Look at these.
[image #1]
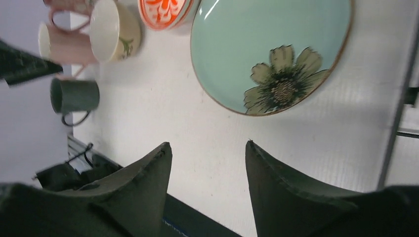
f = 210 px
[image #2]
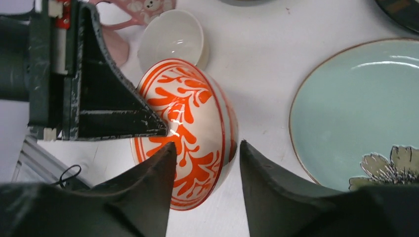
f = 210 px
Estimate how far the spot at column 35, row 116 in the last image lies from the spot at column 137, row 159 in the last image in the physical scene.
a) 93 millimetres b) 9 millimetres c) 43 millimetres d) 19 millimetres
a) 93 millimetres

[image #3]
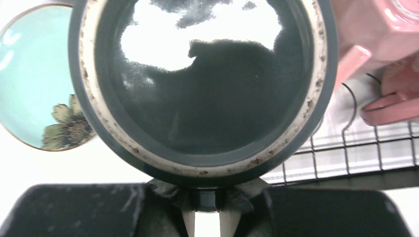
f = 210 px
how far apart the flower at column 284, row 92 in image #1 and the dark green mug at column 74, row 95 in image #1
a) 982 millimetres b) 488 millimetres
b) 488 millimetres

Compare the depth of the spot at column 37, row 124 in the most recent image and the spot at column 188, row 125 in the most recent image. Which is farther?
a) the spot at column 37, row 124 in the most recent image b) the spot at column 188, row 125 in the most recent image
a) the spot at column 37, row 124 in the most recent image

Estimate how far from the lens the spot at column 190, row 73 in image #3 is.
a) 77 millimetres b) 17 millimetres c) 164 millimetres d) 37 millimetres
a) 77 millimetres

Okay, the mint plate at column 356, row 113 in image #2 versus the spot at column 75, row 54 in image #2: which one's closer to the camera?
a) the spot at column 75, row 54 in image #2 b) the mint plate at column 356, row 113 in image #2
a) the spot at column 75, row 54 in image #2

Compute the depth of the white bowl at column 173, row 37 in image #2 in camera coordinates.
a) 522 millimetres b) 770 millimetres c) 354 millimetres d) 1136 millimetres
c) 354 millimetres

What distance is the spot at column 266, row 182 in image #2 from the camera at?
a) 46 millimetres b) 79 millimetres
b) 79 millimetres

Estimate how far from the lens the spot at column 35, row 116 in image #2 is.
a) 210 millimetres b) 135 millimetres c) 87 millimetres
b) 135 millimetres

